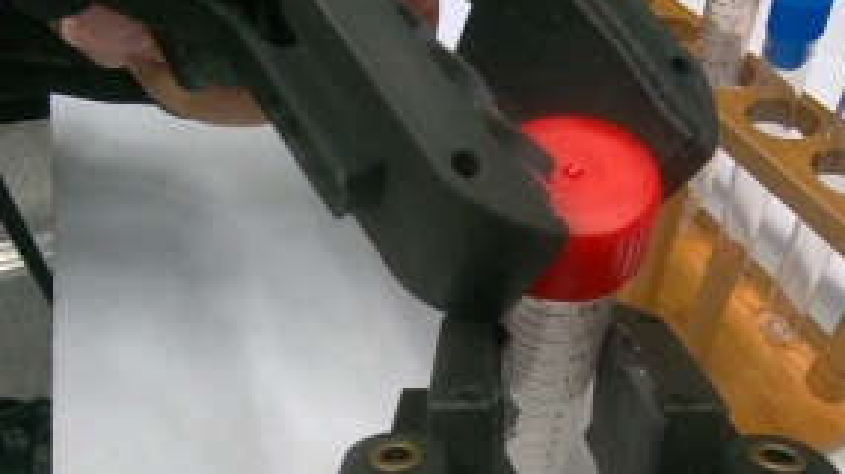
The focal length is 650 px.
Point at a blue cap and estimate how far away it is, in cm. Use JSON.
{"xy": [802, 4], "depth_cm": 17.4}
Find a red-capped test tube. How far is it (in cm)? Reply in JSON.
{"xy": [624, 199], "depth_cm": 6.8}
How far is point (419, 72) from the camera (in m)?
0.073
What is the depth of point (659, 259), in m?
0.221
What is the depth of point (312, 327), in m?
0.259
